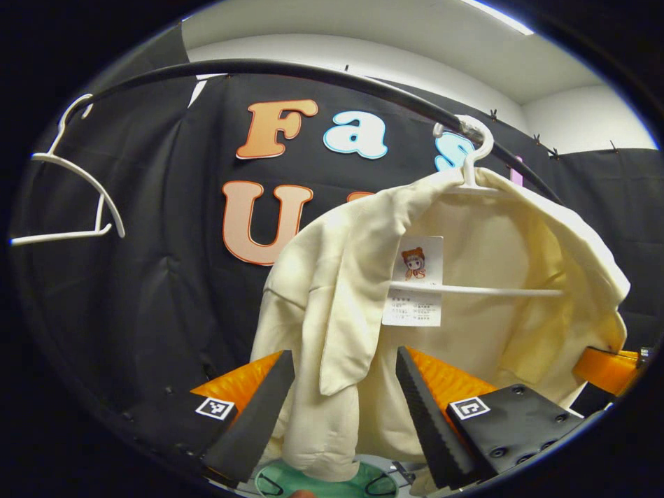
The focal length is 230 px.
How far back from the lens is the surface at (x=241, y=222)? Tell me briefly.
Looks like 28.3 inches.
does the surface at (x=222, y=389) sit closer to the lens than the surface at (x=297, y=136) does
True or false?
true
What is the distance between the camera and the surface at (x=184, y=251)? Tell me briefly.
Close to 29.2 inches.
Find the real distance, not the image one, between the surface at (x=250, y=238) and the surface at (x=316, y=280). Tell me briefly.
Somewhere around 23.4 inches.
